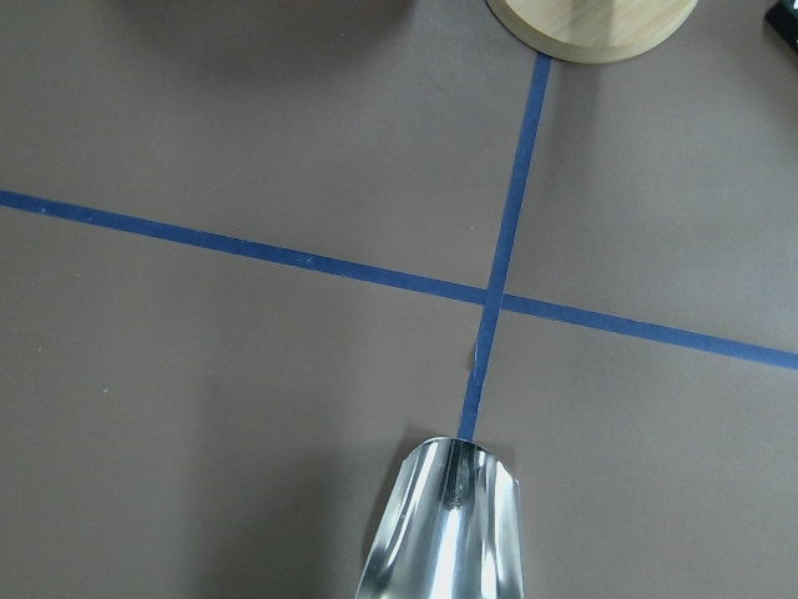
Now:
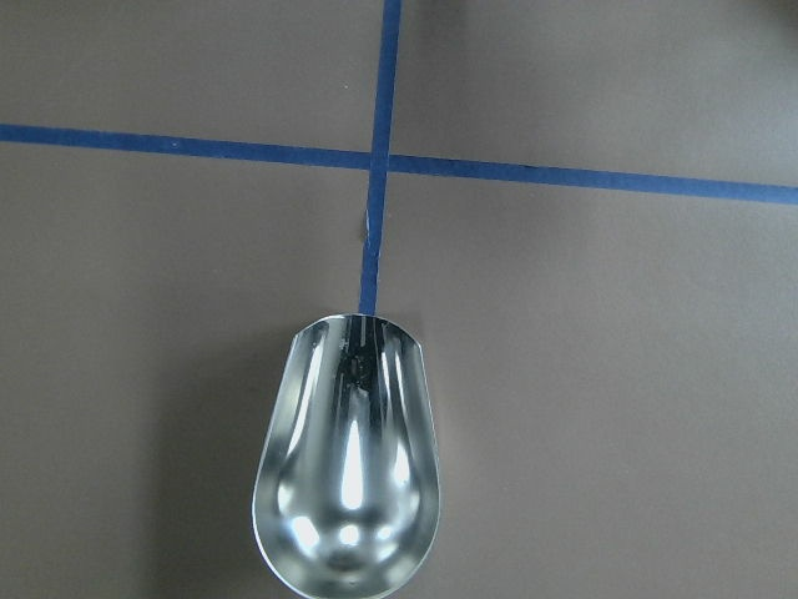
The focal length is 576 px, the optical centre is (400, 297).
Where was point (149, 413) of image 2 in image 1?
[250, 506]
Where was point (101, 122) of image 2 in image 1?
[244, 232]
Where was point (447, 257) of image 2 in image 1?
[545, 395]
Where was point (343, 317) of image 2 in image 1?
[447, 440]
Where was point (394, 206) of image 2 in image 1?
[502, 341]
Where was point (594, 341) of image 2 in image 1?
[673, 490]
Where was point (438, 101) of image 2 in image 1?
[554, 251]
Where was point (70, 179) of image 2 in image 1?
[208, 279]
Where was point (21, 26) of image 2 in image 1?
[183, 135]
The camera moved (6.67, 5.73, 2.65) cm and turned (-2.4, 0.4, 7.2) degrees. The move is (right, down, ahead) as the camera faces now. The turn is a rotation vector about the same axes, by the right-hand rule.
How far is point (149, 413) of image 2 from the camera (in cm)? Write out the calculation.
Same point in image 1: (250, 506)
Lens distortion: small
Without the rotation = (250, 506) rotated by (2.4, -0.4, -7.2) degrees = (273, 497)
Shift in x = 273 - 149 = 124 px
Pixels from centre = 273 - 400 = -127 px
Depth = (focal length * move right - pixels from centre * move ahead) / shift = (576 * 6.67 - (-127) * 2.65) / 124 = (3841.92 - (-336.55)) / 124 = 4178.47 / 124 = 33.7 cm
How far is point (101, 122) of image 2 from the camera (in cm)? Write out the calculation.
Same point in image 1: (244, 232)
Lens distortion: small
Without the rotation = (244, 232) rotated by (2.4, -0.4, -7.2) degrees = (230, 228)
Shift in x = 230 - 101 = 129 px
Pixels from centre = 230 - 400 = -170 px
Depth = (focal length * move right - pixels from centre * move ahead) / shift = (576 * 6.67 - (-170) * 2.65) / 129 = (3841.92 - (-450.5)) / 129 = 4292.42 / 129 = 33.3 cm
